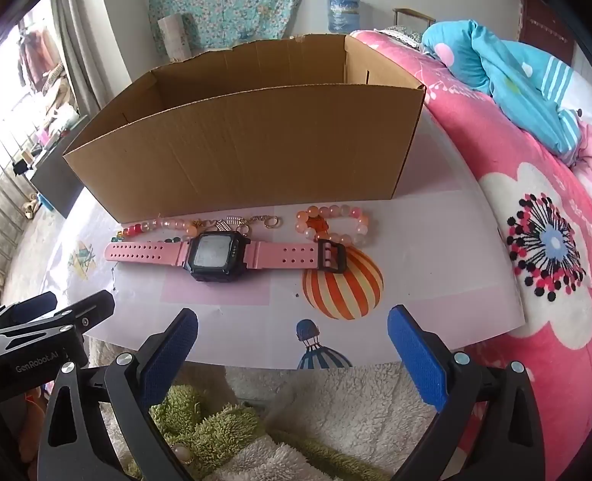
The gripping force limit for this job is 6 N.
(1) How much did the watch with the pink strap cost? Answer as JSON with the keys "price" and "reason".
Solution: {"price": null, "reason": "I can't tell the price of the watch from a photo."}
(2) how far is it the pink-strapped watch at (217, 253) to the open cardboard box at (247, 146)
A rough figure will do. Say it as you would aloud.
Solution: eight centimetres
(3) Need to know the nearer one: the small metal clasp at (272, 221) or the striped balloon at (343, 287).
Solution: the striped balloon
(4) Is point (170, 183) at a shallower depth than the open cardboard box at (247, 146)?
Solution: no
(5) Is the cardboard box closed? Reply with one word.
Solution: No
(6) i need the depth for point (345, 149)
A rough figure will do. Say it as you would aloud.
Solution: fifteen centimetres
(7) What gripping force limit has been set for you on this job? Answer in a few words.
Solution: 6 N
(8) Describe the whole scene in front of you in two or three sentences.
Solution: A white table with a hot-air balloon print holds an open cardboard box, a watch with a pink strap and some beaded bracelets. To the right is a bed with pink floral bedding and a blue fabric item on it. My gripper's two fingers are open at the near side of the table.
